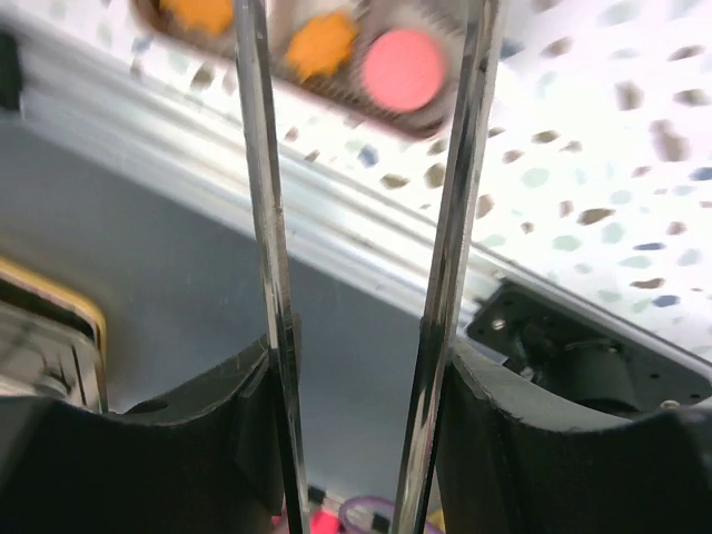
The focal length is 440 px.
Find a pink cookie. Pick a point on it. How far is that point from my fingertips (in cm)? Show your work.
Where the fingertips would meet: pixel (360, 326), depth ~ 14.9 cm
Pink cookie: pixel (404, 63), depth ~ 24.5 cm
Forward = object depth - fingertip depth = 24.5 - 14.9 = 9.6 cm
Right of the fingertips ~ 2.4 cm
Down from the fingertips ~ -13.6 cm
Distance = sqrt(forward**2 + right**2 + down**2) = sqrt(9.6**2 + 2.4**2 + (-13.6)**2) = 16.8 cm
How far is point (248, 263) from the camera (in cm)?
40.0
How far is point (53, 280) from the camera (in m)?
0.493
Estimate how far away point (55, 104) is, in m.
0.345
